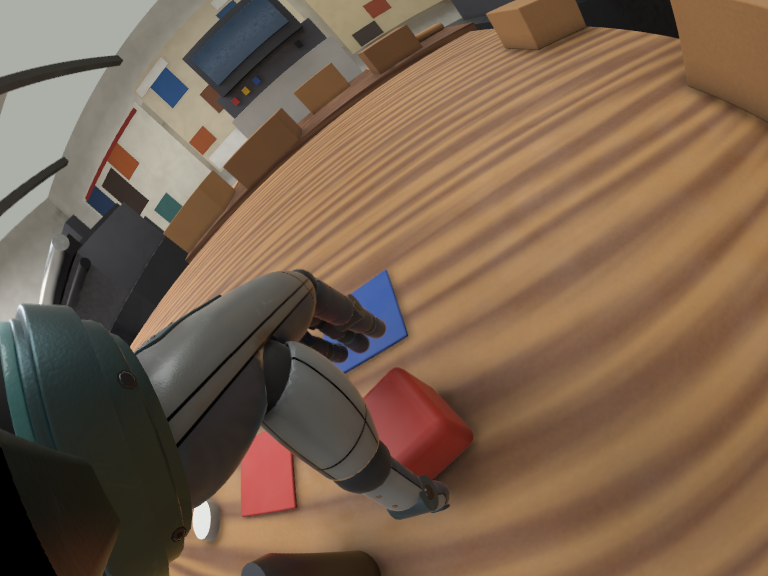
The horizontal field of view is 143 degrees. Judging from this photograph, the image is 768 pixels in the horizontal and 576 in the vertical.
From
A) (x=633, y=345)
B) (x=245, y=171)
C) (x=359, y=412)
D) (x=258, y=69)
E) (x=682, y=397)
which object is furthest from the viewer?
(x=258, y=69)

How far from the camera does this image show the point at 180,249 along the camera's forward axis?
3.317 meters

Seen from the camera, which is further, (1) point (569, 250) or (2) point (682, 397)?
(1) point (569, 250)

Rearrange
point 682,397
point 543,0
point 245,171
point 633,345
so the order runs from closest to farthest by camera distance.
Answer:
point 682,397
point 633,345
point 543,0
point 245,171

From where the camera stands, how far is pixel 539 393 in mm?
181

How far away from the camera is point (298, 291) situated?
10.8cm

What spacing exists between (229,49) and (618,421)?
3382 millimetres

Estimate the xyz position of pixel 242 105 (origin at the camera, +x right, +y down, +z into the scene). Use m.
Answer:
(-1.443, -1.861, 2.537)

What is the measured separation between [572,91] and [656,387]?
42.4 centimetres

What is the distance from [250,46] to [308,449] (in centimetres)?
327.0

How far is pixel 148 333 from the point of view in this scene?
1.276 metres

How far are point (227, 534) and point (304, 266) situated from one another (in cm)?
41.2

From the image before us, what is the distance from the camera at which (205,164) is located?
4.689 m

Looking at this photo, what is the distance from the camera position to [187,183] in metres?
4.589

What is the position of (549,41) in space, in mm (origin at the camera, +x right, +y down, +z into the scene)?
(371, -552, 464)

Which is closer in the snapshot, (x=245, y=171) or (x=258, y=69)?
(x=245, y=171)

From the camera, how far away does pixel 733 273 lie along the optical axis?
4.60 inches

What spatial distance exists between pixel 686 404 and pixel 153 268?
151.71 inches

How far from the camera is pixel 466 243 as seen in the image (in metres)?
0.301

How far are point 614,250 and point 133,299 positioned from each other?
11.834 feet

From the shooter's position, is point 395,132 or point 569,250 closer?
point 569,250

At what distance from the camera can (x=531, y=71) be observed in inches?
17.26

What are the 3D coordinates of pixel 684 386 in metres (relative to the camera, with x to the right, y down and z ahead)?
(0.183, 0.060, 0.117)
